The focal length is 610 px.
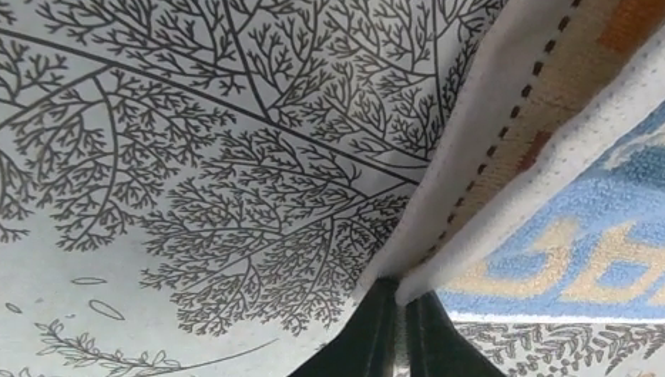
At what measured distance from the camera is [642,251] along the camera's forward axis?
6.44 inches

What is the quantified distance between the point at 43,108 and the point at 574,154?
8.8cm

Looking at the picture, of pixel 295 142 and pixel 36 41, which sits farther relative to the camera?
pixel 295 142

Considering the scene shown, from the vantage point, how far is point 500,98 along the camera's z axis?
0.378 ft

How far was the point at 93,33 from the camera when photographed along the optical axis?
93 mm

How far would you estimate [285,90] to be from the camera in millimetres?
108

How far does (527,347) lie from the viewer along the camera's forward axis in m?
0.199

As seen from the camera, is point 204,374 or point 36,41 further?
point 204,374

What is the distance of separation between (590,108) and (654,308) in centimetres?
12.2

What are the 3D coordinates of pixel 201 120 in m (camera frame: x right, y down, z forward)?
(-0.022, -0.011, 0.107)

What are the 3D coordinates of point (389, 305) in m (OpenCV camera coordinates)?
(0.011, 0.023, 0.120)

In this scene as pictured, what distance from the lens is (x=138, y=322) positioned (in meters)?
0.136

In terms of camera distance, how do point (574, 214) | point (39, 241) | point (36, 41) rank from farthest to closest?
point (574, 214) → point (39, 241) → point (36, 41)

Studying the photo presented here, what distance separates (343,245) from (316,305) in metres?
0.021

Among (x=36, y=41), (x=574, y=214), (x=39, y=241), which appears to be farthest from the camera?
(x=574, y=214)

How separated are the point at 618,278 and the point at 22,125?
0.504 ft

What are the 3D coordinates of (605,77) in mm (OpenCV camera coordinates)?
(52, -21, 112)

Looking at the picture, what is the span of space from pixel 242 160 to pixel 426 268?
0.047 meters

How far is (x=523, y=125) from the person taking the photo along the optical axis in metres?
0.119

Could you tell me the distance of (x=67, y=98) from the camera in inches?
3.89

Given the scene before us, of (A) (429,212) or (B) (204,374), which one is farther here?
(B) (204,374)

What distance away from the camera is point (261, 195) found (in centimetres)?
12.2

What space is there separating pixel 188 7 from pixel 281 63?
0.056ft
